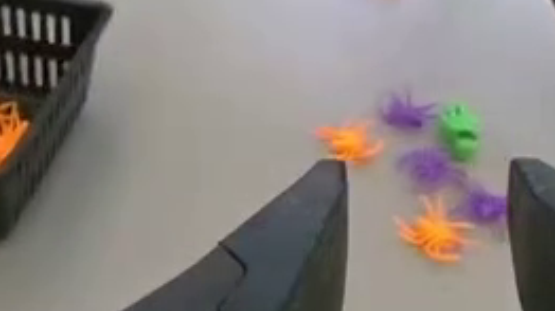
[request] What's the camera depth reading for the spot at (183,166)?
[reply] 31.7 cm
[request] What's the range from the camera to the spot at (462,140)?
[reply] 33.4 cm
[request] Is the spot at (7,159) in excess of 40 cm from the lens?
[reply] no
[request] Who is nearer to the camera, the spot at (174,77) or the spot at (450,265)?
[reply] the spot at (450,265)
